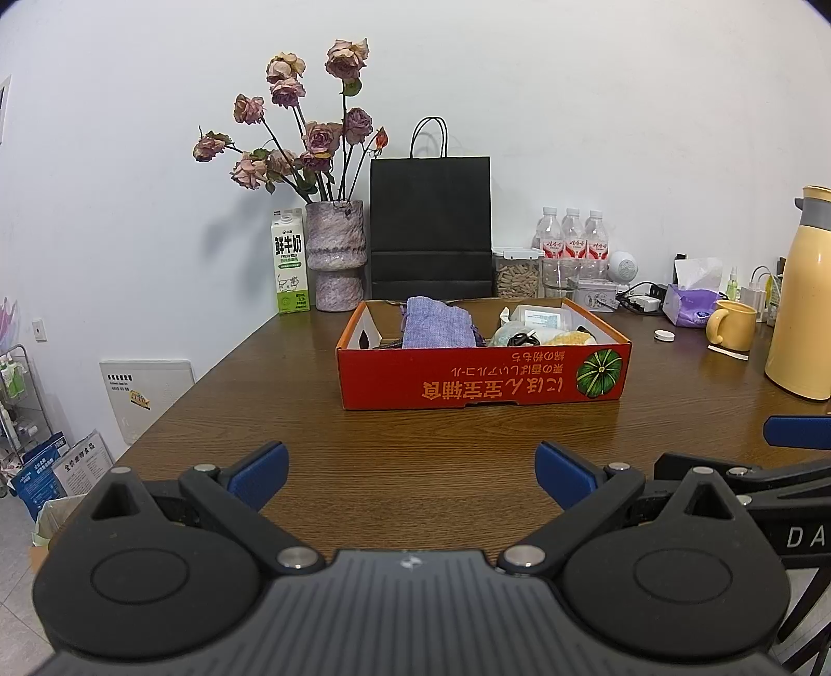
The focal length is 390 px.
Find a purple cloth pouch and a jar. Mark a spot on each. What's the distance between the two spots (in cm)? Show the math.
Purple cloth pouch: at (431, 322), depth ~ 48.0 cm
Jar: at (518, 266), depth ~ 80.1 cm
Offset in the image plane ~ 24.9 cm
Depth offset = 80.1 - 48.0 = 32.1 cm
Straight-line distance = sqrt(offset in the image plane**2 + depth offset**2) = sqrt(24.9**2 + 32.1**2) = 40.6 cm
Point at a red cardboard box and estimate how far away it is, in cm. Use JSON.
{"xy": [451, 376], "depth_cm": 40.1}
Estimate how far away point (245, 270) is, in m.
0.929
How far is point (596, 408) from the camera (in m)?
0.403
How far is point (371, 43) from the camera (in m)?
0.729
